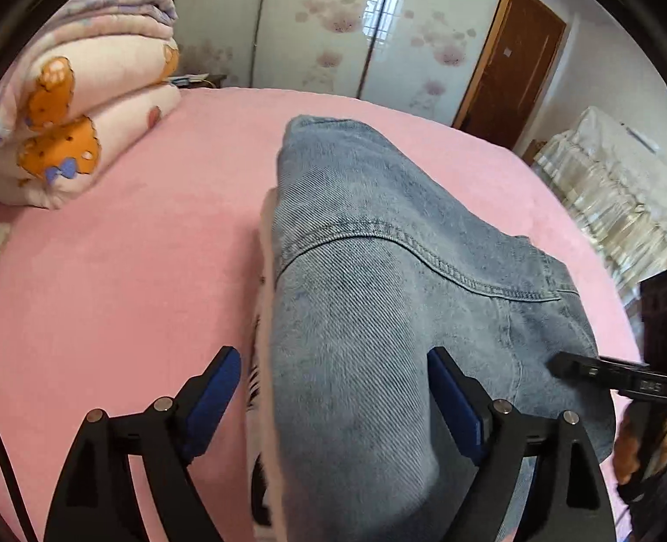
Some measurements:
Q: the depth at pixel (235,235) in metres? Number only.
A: 0.32
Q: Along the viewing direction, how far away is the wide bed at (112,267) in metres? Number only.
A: 0.24
